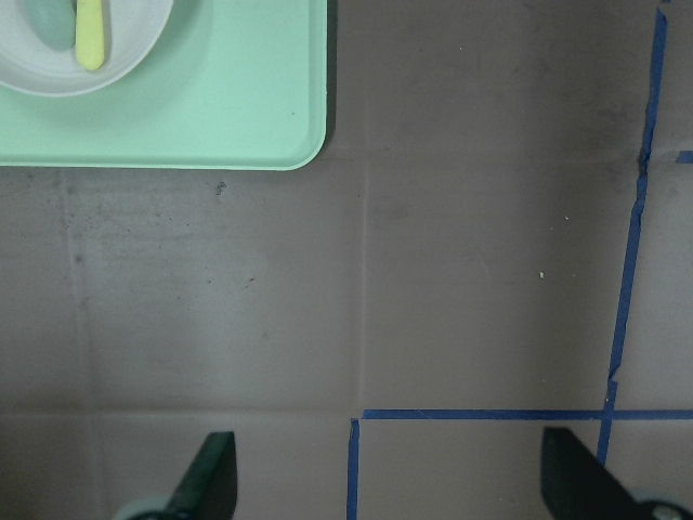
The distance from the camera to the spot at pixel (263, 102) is 400 mm.
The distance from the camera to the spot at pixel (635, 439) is 475 mm.
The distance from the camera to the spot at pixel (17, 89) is 382 mm.
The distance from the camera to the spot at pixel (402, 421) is 468 mm.
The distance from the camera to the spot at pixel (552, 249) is 431 mm.
